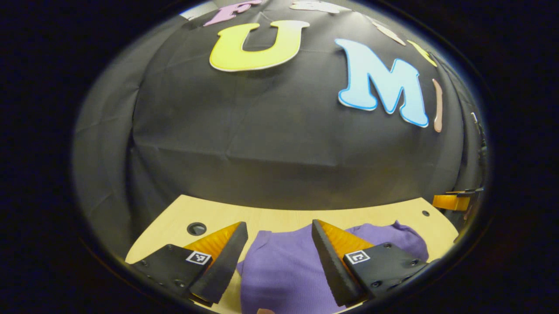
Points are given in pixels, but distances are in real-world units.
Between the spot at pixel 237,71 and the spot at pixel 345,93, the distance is 33.4 centimeters.
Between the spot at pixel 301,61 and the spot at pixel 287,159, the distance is 34.5 centimeters.
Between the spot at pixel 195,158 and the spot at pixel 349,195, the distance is 54.4 centimeters.
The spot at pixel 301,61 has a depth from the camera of 31.4 centimeters.
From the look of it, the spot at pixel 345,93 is 32.6 centimeters from the camera.
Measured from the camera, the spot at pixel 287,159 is 39.6 centimeters away.
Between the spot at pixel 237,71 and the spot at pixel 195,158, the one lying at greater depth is the spot at pixel 195,158.
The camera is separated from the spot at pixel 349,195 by 42.3 centimeters.
